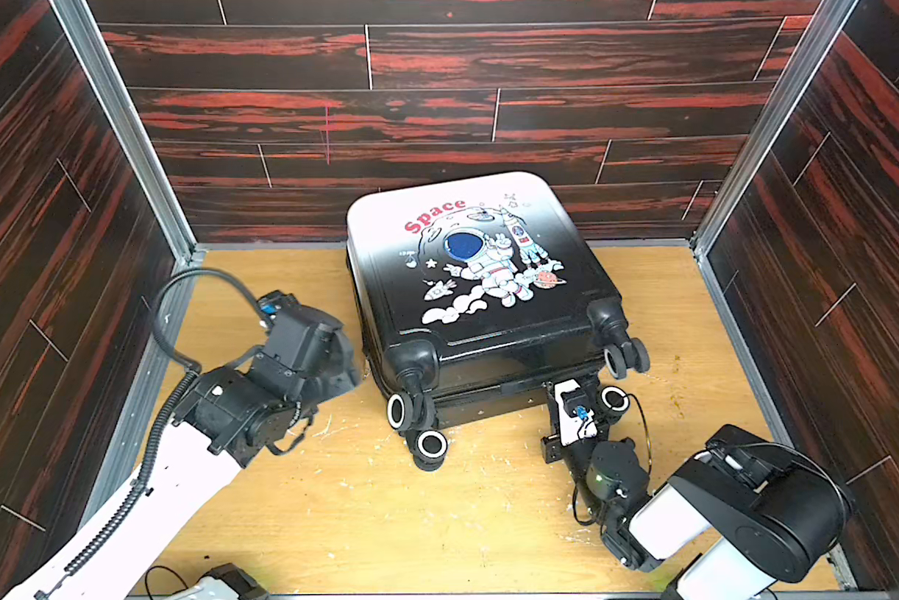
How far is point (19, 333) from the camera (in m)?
0.757
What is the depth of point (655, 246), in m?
1.235
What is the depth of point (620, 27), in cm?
87.4
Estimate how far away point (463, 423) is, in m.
0.952
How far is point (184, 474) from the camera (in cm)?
44.3
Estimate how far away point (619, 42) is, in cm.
89.4
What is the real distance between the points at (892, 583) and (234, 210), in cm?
129.4
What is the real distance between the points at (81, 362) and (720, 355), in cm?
115.8
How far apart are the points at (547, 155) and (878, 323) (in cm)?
59.1
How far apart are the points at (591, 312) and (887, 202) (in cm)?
43.5
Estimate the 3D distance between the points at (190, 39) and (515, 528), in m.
0.949
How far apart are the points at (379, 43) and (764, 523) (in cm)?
82.7
